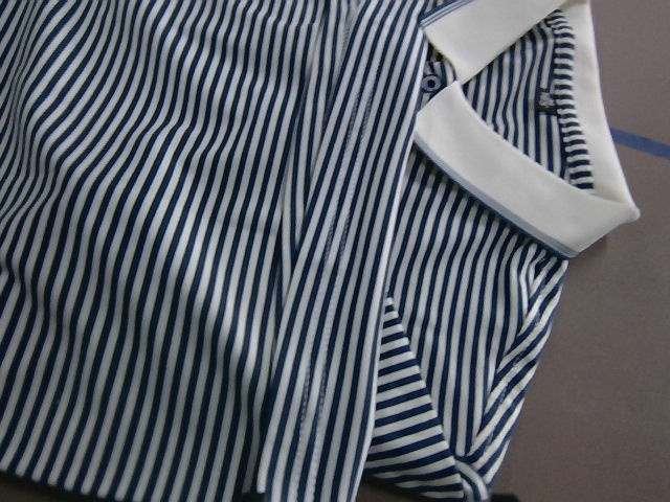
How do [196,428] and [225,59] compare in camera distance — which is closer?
[196,428]

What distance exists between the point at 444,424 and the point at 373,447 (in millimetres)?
33

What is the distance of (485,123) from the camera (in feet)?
0.841

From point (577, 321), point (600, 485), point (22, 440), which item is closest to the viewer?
point (22, 440)

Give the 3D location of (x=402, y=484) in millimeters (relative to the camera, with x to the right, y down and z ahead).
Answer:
(27, 96, 197)

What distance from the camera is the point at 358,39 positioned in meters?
0.261

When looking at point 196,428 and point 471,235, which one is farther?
point 471,235

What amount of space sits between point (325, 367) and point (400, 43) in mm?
174

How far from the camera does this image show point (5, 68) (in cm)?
24.0

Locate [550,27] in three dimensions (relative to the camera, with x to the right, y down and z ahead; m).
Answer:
(0.127, -0.132, 0.288)

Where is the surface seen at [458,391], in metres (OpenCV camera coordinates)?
(0.053, 0.062, 0.211)

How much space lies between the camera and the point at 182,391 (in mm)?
193

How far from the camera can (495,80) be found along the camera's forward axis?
0.905 feet

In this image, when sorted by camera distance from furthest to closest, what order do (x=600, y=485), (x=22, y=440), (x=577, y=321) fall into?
(x=577, y=321)
(x=600, y=485)
(x=22, y=440)

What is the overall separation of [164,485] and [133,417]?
0.028m

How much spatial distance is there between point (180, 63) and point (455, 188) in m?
0.153

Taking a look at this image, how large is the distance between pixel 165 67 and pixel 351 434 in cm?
19.6

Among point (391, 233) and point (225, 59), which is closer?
point (391, 233)

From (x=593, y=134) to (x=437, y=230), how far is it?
0.360 feet

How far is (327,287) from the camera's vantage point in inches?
8.24

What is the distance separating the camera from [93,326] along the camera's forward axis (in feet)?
0.637

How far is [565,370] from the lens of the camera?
0.738 feet

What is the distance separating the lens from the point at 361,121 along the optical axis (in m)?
0.242
